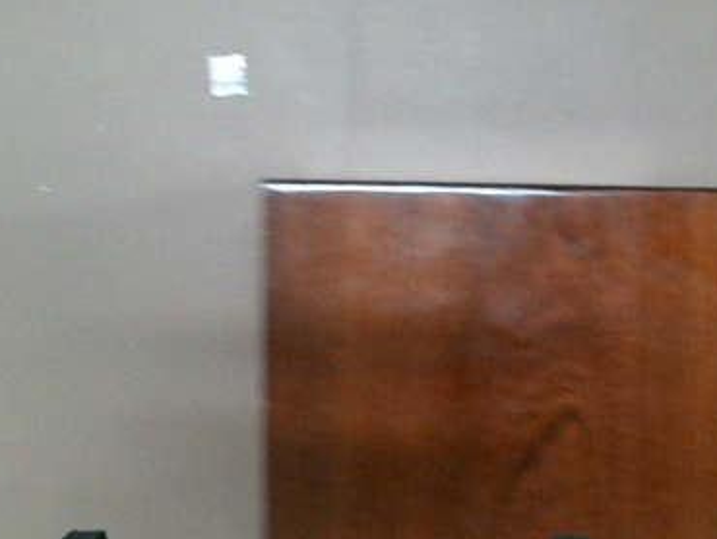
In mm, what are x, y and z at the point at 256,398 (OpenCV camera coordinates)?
(-81, 103, 601)

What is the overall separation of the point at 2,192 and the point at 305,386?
34.1 centimetres

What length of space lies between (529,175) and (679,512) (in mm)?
275

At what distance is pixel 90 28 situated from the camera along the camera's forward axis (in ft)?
1.857

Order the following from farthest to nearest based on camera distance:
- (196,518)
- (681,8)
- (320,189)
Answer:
1. (196,518)
2. (681,8)
3. (320,189)

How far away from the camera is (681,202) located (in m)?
0.365

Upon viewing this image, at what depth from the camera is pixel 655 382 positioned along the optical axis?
1.239ft

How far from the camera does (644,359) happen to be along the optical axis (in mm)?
376

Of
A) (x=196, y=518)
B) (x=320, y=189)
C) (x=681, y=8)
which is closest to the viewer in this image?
(x=320, y=189)

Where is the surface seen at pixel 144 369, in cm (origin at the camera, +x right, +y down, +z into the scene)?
(-16.9, 7.9, 60.0)

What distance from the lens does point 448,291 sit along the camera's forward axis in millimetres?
373

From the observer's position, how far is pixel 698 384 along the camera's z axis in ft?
1.238

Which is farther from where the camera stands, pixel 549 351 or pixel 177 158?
pixel 177 158

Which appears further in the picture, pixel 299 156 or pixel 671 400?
pixel 299 156

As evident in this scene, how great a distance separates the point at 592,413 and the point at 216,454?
0.335 meters

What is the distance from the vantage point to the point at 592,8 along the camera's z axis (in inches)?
21.87

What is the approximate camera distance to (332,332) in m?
0.377

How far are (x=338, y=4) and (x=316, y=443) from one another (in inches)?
13.18

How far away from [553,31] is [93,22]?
344 mm

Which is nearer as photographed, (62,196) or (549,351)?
(549,351)

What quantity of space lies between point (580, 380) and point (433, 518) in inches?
4.11

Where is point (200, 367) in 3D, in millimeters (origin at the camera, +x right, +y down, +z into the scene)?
(-125, 78, 599)

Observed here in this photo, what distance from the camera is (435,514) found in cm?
38.9
